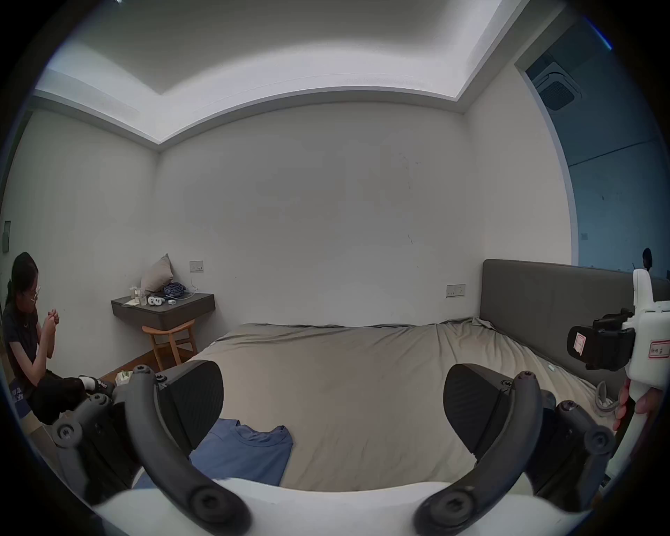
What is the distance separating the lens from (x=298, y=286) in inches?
58.31

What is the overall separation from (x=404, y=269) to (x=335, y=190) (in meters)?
0.776

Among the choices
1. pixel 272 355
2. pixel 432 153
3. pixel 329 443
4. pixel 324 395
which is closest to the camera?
pixel 329 443

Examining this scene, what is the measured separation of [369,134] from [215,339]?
2.260 metres

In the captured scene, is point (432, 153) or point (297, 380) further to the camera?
point (432, 153)

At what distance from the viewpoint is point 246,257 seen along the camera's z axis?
149.5 cm

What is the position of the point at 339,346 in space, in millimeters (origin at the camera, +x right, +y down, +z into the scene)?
(22, 474, 1153)

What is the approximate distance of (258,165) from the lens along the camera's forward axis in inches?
55.89

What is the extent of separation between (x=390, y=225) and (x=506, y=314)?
1.063 meters

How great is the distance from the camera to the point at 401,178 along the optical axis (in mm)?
1345

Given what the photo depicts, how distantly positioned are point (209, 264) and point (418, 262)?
1.731 metres

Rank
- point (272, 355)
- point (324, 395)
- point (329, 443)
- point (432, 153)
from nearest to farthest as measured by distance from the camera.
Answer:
point (329, 443)
point (324, 395)
point (272, 355)
point (432, 153)

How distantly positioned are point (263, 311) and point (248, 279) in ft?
0.954

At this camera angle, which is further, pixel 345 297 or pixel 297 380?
pixel 345 297

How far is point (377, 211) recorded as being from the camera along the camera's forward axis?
1383 mm

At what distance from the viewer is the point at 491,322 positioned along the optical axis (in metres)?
1.175

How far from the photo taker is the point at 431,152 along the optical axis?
1299mm

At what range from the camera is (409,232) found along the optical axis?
1377mm

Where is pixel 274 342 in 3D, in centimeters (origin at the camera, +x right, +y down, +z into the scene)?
(-40.1, 48.1, 120.4)

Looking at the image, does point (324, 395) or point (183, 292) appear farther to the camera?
point (183, 292)

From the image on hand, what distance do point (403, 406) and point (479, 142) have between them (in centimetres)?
193.3

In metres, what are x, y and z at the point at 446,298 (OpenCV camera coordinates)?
(0.871, 0.231, 1.396)

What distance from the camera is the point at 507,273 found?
3.337 ft
